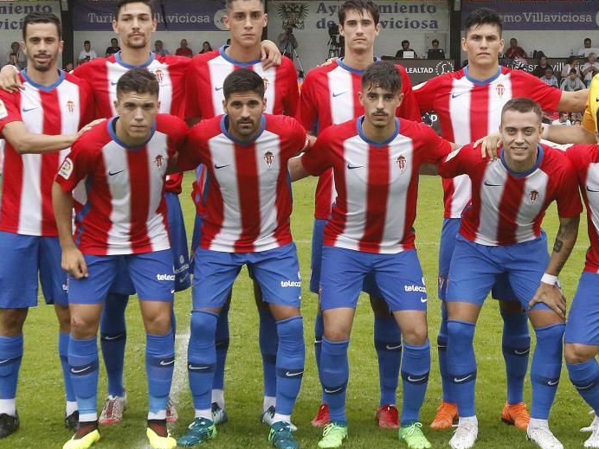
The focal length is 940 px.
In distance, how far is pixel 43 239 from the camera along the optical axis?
5.22 metres

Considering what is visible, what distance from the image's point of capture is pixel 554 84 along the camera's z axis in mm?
23826

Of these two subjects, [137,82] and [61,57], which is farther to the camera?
[61,57]

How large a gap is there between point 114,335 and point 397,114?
207cm

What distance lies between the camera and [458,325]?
4942 mm

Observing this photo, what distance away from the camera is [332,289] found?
4.97m

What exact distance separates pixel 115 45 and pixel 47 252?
21.8 meters

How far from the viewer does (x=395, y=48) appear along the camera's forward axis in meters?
27.2

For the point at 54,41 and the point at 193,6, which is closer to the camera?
the point at 54,41

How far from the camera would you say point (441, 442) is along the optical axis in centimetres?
495

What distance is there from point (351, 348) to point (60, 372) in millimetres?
2094

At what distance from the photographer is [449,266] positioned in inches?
212

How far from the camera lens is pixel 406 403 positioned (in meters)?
4.99

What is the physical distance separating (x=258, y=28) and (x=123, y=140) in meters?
1.11

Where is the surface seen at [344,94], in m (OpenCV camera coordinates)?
(0.27, -0.76, 5.48)

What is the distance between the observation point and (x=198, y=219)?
17.6 feet

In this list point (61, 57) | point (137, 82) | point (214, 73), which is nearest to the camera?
point (137, 82)

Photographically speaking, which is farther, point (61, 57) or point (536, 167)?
point (61, 57)

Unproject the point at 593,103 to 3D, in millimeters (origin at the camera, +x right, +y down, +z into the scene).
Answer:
(1704, -703, 5400)

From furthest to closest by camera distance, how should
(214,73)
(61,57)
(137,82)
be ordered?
(61,57) > (214,73) > (137,82)

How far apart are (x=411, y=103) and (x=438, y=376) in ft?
6.50

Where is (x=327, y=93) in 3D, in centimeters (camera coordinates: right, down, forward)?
(17, -77, 551)

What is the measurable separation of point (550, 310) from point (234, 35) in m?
2.37
